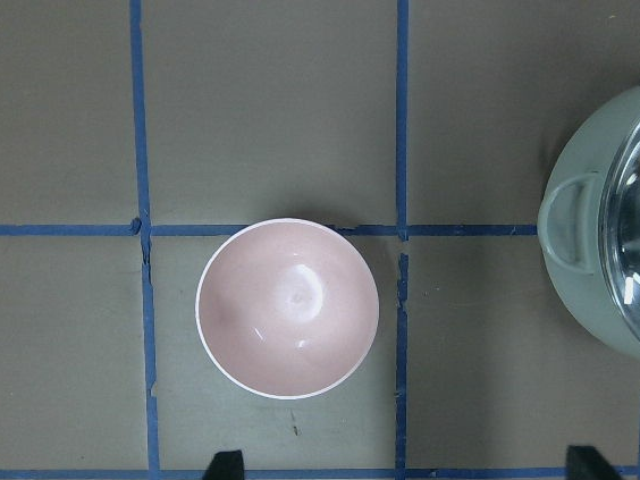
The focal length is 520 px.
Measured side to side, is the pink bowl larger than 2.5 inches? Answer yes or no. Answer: Yes.
